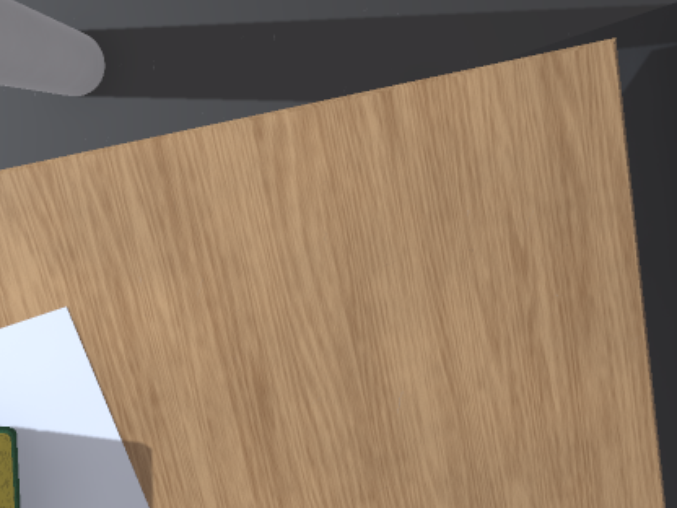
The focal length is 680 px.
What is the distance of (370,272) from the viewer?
313 mm

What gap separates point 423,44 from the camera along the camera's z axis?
3.219 ft

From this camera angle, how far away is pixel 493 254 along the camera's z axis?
0.316 meters

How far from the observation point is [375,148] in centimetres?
30.4

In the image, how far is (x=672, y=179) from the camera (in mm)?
350

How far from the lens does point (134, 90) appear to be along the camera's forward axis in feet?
3.160

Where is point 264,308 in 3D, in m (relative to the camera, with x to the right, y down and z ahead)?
(-0.035, 0.025, 0.313)

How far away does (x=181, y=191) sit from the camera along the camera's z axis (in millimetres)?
301

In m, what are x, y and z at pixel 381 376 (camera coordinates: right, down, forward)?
(0.020, 0.058, 0.323)

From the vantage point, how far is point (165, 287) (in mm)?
308

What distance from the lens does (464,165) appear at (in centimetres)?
30.8
